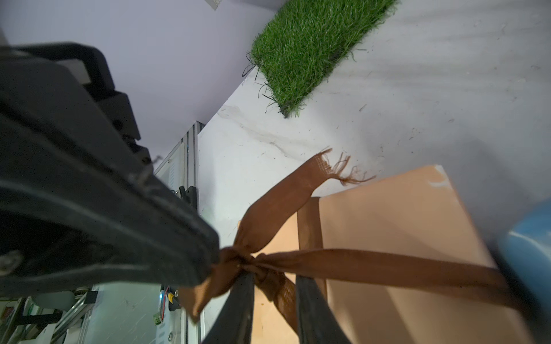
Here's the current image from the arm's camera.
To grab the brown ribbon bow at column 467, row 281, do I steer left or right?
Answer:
Right, I think.
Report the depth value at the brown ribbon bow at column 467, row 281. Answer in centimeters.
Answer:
It's about 8.2 cm away.
